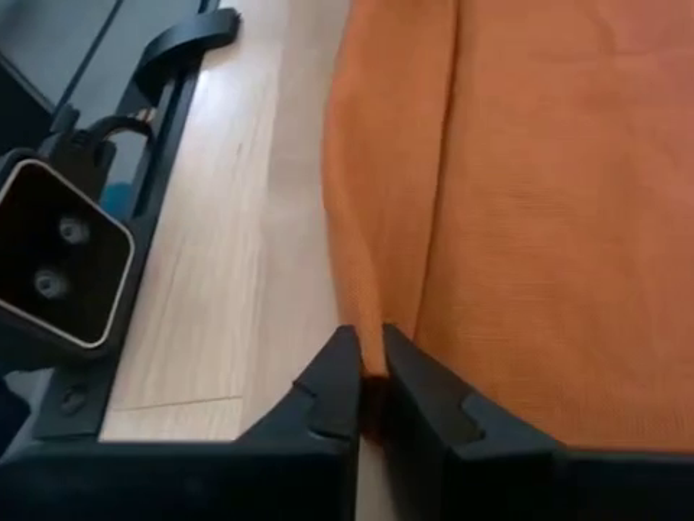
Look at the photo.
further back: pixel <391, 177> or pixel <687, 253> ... pixel <391, 177>
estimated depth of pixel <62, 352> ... 0.119 metres
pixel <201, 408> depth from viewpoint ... 0.119 metres
